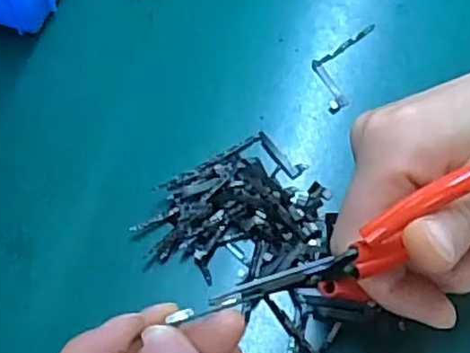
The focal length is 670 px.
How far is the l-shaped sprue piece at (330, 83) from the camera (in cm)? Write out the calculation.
Edge pixels: (363, 28), (333, 114)
Physical size ≈ 4.9 cm
Size in pixels = √((363 − 333)² + (114 − 28)²) = 91 px
Distance from the camera = focal length × physical size ÷ size in pixels = 670 × 4.9 ÷ 91 = 36.1 cm
